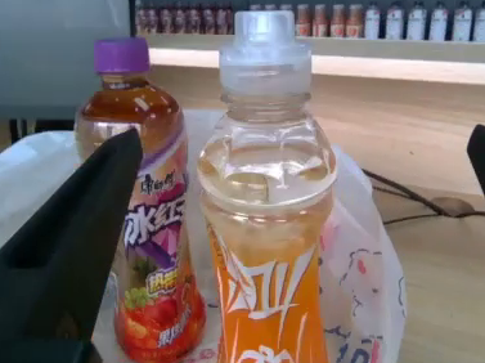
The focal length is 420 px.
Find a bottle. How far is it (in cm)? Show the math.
Pixel: (266, 166)
Endpoints: (202, 190), (331, 190)
Apparent size = 331 − 202 = 129 px
Actual size ≈ 5.5 cm
Distance from the camera = focal length × actual size / apparent size = 420 × 5.5 / 129 = 17.9 cm
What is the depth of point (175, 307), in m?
0.283
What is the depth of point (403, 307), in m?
0.272
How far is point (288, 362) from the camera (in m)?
0.211
